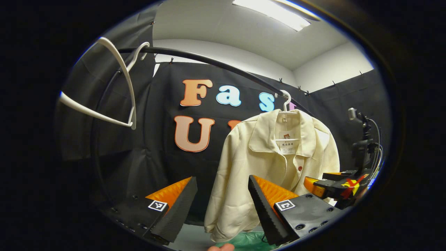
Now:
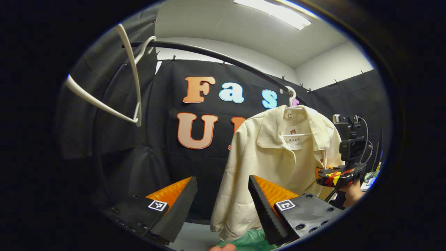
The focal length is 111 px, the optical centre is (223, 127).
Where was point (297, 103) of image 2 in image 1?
[294, 106]
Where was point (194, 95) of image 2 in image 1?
[191, 98]
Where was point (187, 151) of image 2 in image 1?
[184, 153]
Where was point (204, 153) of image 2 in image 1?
[201, 156]
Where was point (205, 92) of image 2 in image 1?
[202, 95]
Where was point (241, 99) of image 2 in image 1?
[238, 102]
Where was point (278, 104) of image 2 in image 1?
[274, 107]
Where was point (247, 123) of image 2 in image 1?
[239, 126]
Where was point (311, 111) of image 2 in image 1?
[305, 116]
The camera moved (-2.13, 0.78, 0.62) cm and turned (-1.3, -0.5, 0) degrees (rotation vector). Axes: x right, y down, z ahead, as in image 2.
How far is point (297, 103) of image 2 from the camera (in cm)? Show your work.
In image 1: (294, 106)
Lens distortion: too large to triangulate
Depth ≈ 103.5 cm
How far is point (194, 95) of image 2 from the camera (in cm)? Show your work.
In image 1: (191, 98)
Lens distortion: too large to triangulate
Depth ≈ 91.0 cm
